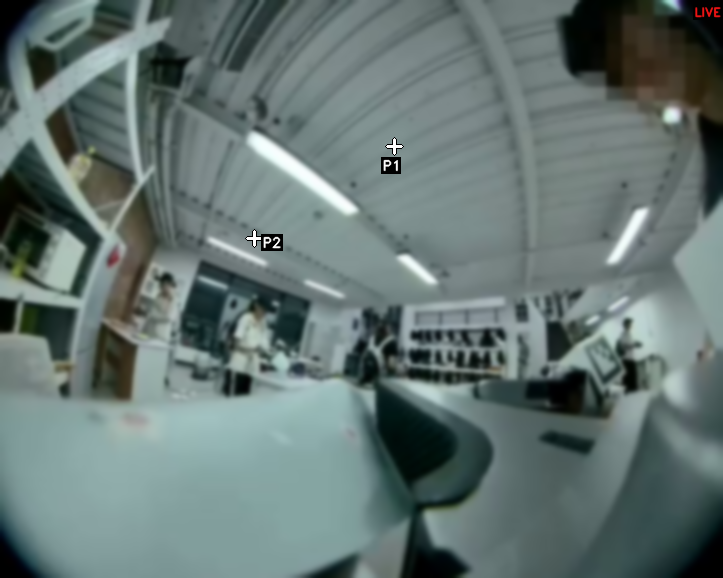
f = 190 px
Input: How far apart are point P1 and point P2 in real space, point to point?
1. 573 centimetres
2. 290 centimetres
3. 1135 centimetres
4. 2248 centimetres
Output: 2
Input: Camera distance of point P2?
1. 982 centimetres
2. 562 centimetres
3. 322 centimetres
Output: 3
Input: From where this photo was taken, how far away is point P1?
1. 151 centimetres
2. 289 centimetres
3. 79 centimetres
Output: 1
